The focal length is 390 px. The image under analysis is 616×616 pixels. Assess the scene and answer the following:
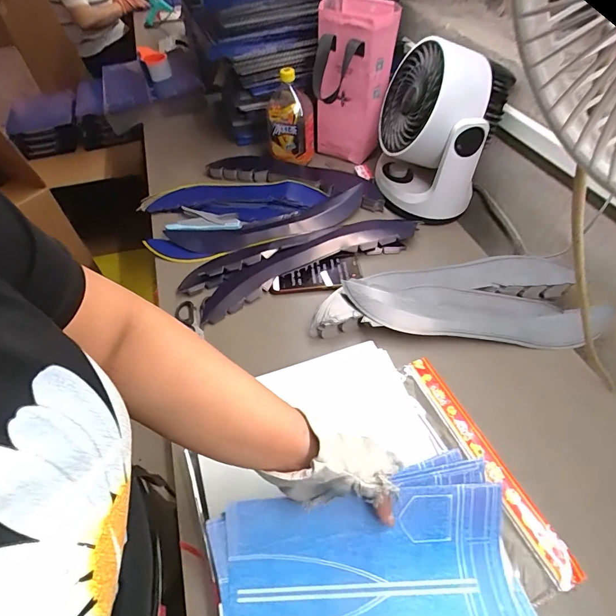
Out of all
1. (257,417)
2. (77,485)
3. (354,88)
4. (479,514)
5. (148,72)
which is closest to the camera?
(77,485)

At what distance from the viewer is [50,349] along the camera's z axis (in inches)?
6.82

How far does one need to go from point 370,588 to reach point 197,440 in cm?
23.9

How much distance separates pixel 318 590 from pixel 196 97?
4.397 feet

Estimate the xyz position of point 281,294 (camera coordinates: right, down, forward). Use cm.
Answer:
(-4.8, -2.3, 69.2)

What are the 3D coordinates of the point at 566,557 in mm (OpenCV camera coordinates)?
(281, 272, 430)

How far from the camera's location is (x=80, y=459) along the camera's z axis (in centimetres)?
17.1

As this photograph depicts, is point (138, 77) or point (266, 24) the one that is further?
point (138, 77)

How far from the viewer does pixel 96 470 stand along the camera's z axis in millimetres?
179

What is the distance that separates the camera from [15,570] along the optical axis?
0.463 feet

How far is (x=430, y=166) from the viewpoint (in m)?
0.787

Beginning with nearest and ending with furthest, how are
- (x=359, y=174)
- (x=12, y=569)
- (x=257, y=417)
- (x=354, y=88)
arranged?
1. (x=12, y=569)
2. (x=257, y=417)
3. (x=354, y=88)
4. (x=359, y=174)

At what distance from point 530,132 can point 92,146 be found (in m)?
1.899

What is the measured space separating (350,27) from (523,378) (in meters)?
0.687

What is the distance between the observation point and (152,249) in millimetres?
763

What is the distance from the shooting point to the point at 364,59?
775mm

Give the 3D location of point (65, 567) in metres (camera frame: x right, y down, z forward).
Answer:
(-0.102, 0.109, 0.157)

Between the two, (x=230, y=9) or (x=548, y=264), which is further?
(x=230, y=9)

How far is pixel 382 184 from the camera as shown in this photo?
33.08 inches

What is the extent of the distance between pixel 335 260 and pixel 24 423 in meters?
0.608

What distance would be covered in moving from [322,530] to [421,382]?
264 mm

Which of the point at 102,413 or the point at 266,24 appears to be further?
the point at 266,24

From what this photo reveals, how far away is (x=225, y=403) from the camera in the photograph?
0.330 m
